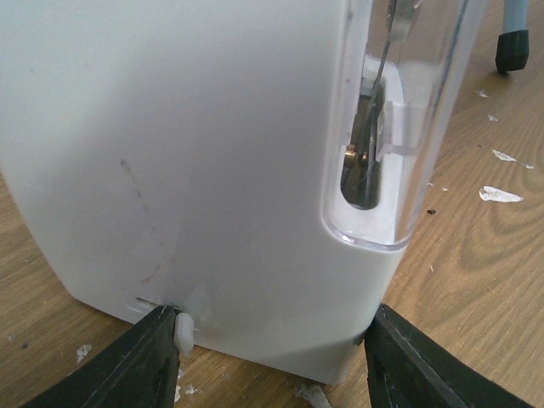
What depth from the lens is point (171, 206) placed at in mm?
68

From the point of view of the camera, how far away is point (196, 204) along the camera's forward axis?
6.5 centimetres

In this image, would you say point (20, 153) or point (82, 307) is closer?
point (20, 153)

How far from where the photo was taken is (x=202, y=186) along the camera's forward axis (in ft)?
0.204

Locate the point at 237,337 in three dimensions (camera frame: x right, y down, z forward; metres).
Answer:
(-0.010, 0.037, 0.096)

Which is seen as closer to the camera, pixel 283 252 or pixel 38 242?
pixel 283 252

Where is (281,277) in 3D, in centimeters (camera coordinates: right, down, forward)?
(0.2, 1.5, 7.3)

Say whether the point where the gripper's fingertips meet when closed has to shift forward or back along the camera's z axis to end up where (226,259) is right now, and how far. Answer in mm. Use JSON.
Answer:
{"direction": "back", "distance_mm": 21}

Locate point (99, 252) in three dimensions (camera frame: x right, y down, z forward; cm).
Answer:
(-4.5, 1.2, 8.7)

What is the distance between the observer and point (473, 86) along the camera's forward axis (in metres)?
0.233

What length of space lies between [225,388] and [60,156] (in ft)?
0.268

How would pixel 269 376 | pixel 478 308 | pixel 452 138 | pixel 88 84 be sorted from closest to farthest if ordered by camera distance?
pixel 88 84, pixel 269 376, pixel 478 308, pixel 452 138

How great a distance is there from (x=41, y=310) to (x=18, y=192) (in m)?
0.055

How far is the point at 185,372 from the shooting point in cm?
10.6

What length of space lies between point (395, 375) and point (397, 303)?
0.056 m

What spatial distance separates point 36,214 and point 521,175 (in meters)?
0.218

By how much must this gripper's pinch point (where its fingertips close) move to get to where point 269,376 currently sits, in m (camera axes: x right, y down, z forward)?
(-0.001, 0.020, 0.012)

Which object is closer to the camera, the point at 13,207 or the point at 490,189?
the point at 13,207

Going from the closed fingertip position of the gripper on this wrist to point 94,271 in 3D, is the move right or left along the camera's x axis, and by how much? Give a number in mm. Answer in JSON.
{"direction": "left", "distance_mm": 51}

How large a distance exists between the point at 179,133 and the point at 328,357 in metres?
0.071

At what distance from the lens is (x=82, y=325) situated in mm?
112

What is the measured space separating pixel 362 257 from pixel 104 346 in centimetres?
9.2

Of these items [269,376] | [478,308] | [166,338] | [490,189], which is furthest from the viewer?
[490,189]

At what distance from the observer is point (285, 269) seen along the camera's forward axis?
71 mm

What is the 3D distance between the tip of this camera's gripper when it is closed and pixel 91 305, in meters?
0.063

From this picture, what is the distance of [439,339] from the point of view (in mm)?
119

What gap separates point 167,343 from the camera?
8.3cm
